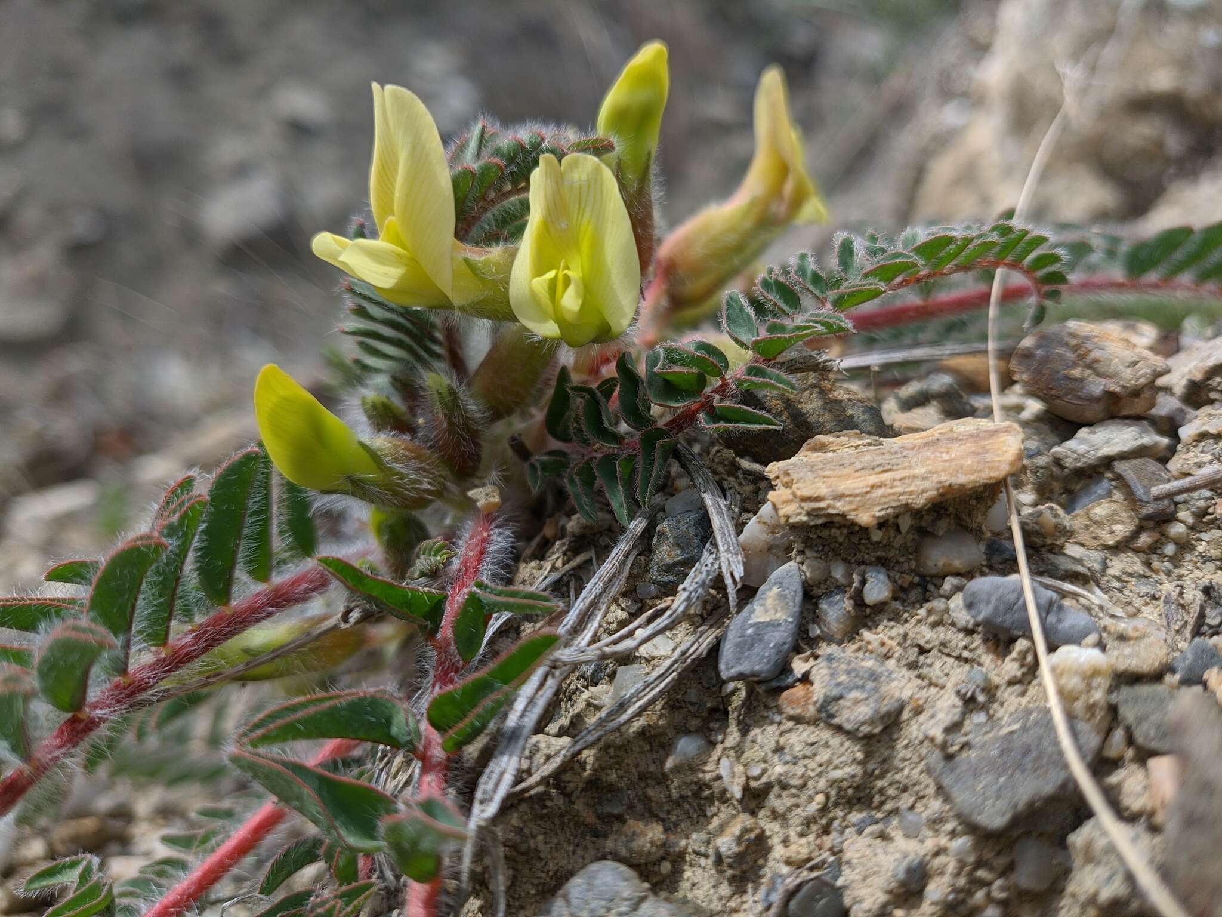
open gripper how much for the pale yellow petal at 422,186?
9 millimeters
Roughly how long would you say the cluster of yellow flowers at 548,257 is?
67 millimeters
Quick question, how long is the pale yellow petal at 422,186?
23 millimeters
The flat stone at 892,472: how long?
28 millimeters
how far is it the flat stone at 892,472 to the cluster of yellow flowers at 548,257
45 millimeters
